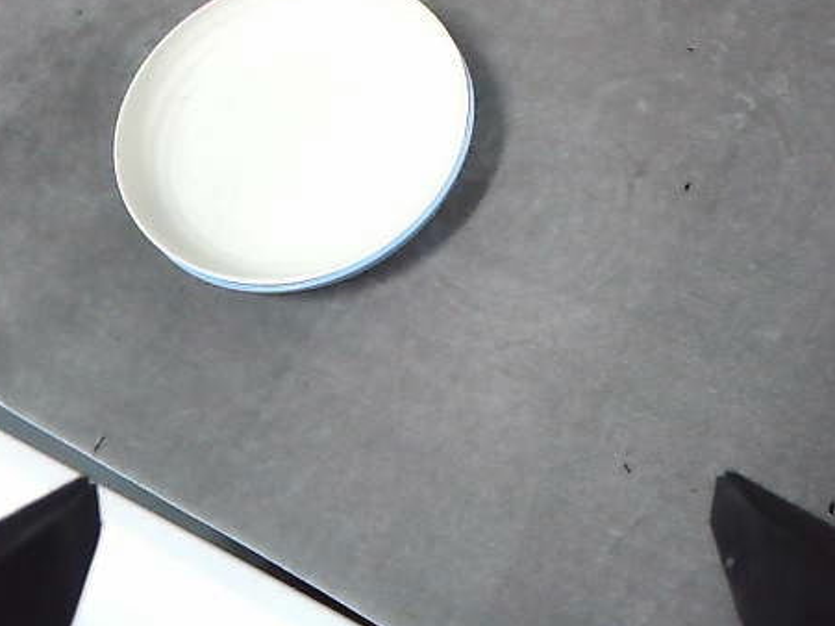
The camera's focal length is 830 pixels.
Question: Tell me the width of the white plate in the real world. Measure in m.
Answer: 0.200 meters

